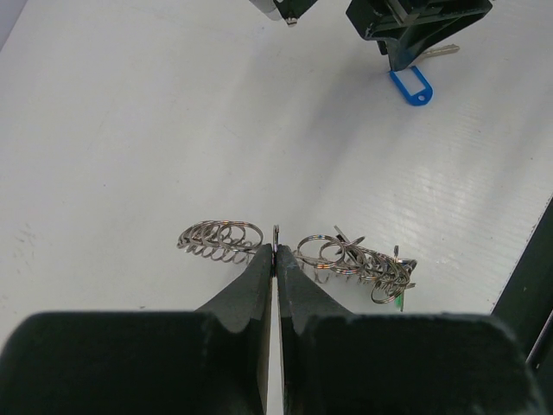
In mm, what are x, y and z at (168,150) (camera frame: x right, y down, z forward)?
(-120, -67, 367)

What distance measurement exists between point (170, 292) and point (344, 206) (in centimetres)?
18.9

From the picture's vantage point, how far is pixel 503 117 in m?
0.268

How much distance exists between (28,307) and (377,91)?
44.9 cm

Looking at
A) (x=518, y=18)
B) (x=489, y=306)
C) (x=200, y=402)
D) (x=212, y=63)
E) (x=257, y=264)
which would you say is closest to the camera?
(x=200, y=402)

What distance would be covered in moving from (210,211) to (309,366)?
0.309 m

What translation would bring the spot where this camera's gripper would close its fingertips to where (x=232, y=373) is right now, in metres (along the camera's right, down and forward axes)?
(-0.005, 0.004, -0.104)

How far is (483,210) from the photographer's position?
26.1 centimetres

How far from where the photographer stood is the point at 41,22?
0.479 metres

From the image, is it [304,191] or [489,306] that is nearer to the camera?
[489,306]

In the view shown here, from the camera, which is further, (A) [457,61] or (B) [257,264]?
(A) [457,61]

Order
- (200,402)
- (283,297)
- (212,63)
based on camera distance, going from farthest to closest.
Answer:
(212,63) > (283,297) > (200,402)

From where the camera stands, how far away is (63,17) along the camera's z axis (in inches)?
18.34

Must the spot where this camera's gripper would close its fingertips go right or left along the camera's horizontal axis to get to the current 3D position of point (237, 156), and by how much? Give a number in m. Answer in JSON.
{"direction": "left", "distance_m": 0.039}

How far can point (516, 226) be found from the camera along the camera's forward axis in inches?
9.92

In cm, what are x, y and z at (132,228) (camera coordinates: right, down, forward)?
(-15.7, 1.7, 36.4)

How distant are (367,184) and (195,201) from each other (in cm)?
17.0

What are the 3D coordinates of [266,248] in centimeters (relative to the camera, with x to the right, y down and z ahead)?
(-0.5, 1.4, 13.7)

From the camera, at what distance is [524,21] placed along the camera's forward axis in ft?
0.902

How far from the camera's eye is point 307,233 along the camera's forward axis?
0.302 meters

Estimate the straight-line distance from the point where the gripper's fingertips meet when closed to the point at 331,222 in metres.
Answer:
0.156

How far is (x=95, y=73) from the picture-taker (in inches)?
16.73

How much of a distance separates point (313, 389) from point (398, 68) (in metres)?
0.292

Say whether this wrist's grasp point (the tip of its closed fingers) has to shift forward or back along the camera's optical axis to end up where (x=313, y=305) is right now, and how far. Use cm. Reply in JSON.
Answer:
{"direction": "back", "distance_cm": 6.8}

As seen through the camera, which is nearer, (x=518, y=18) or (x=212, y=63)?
(x=518, y=18)

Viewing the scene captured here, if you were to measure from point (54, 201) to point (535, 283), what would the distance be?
0.493 metres

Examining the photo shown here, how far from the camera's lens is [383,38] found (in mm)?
192
